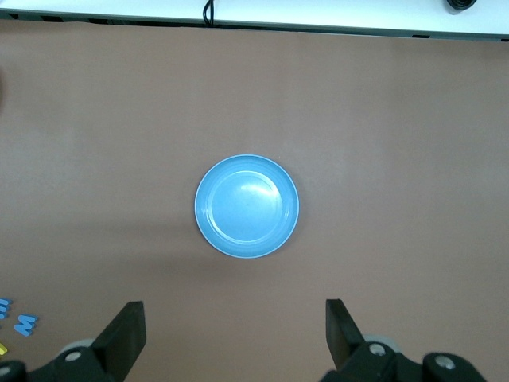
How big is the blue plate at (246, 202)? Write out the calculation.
True size ≈ 19.7 cm
Opposite edges: (246, 154), (246, 258)
Size in the image = 258 − 154 = 104 px
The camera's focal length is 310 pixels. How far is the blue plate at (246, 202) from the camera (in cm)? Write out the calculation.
Distance = focal length × true size / size in the image = 310 × 19.7 / 104 = 58.7 cm
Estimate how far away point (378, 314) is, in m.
0.606
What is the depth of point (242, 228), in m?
0.600
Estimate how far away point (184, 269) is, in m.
0.603
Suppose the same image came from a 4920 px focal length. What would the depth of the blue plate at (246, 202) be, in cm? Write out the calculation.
Distance = focal length × true size / size in the image = 4920 × 19.7 / 104 = 932.0 cm
